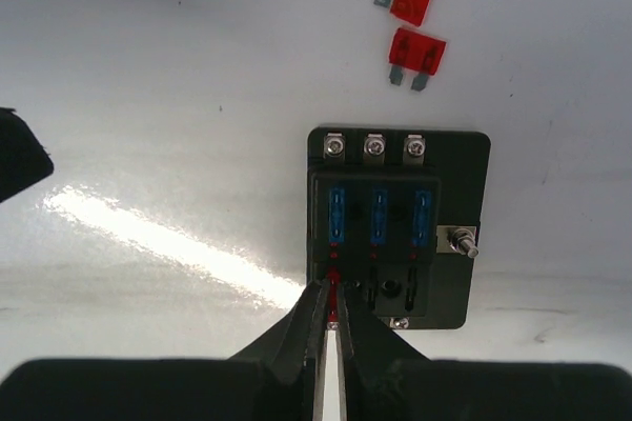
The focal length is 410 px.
Determine whether the tiny red plastic fuse @ <414, 51> is positioned to the right of the gripper in the frame.
yes

if the hand moves 10 centimeters straight ahead, does it still fall short of the tiny red plastic fuse @ <414, 51>
no

